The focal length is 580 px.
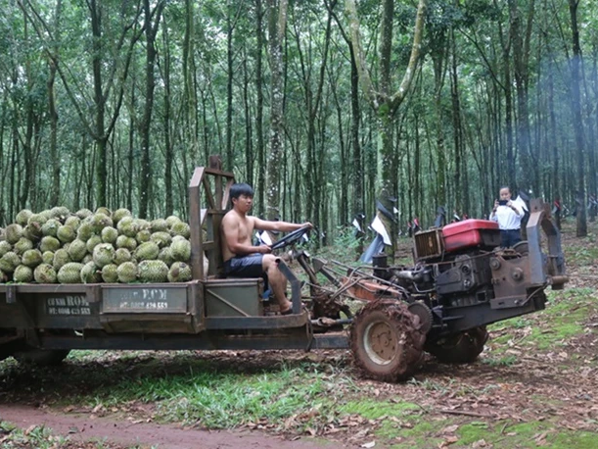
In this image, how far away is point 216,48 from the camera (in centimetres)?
2234

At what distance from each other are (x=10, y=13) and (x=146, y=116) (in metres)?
7.01

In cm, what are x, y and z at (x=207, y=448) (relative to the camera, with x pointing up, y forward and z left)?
(-175, 448, 71)

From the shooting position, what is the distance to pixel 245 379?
584 cm

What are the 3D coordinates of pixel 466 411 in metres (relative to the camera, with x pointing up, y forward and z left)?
(-1.50, 4.72, -1.34)

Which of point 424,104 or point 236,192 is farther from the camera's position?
point 424,104

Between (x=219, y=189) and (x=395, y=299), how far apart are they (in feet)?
7.70

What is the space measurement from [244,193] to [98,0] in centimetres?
1272

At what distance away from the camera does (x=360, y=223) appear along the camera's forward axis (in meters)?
13.0

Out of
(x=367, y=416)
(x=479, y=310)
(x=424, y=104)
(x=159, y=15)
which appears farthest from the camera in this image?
(x=424, y=104)

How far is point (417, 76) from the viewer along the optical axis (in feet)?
81.1

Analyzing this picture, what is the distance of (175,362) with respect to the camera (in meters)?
7.25

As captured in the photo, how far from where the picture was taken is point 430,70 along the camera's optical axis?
28.7m

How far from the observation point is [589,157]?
95.1 feet

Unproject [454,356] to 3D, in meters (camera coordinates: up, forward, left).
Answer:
(-1.45, 6.46, -1.71)

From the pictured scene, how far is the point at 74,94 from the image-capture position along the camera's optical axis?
26291mm

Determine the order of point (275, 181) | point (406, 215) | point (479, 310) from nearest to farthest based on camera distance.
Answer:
point (479, 310) → point (275, 181) → point (406, 215)

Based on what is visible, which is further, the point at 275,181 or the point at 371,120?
the point at 371,120

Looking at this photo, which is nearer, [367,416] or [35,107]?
[367,416]

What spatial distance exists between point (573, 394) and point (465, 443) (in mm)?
1631

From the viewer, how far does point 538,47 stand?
79.6 ft

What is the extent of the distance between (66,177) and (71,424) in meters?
38.5

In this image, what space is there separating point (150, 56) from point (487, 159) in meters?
24.9
